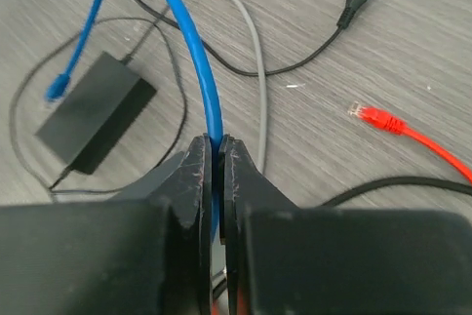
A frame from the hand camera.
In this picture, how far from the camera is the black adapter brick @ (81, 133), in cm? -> 34.3cm
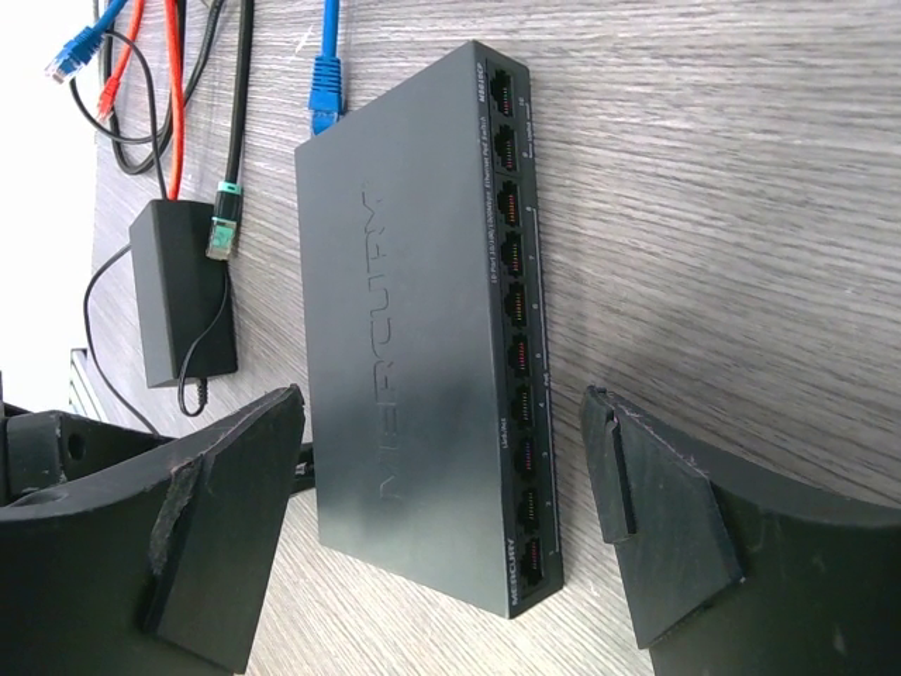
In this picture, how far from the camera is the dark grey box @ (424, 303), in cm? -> 16.8cm
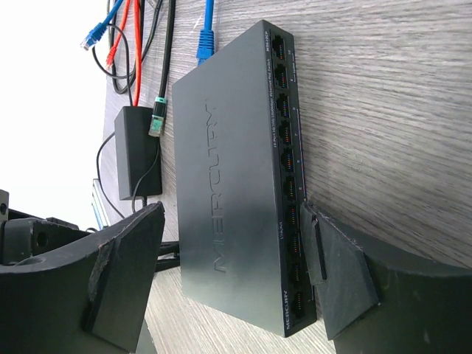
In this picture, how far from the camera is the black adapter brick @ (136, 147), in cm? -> 32.8cm
